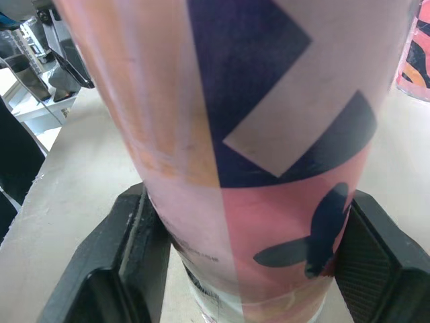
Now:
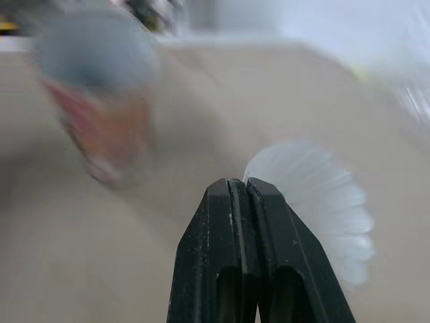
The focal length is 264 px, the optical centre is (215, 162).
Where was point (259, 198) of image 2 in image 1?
on the gripper
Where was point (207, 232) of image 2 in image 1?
on the gripper
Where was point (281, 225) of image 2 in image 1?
on the gripper
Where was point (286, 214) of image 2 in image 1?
on the gripper
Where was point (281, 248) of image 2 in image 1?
on the gripper
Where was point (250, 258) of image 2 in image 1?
on the gripper
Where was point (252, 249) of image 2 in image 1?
on the gripper
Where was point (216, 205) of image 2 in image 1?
on the gripper
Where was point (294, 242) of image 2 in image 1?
on the gripper
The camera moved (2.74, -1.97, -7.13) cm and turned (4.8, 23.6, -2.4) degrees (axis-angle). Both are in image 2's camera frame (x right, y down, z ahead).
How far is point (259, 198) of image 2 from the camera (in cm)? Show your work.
In image 1: it moves with the camera, so can't triangulate
Estimated depth ≈ 7.4 cm
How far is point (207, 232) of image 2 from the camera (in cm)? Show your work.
In image 1: it moves with the camera, so can't triangulate
Estimated depth ≈ 6.4 cm
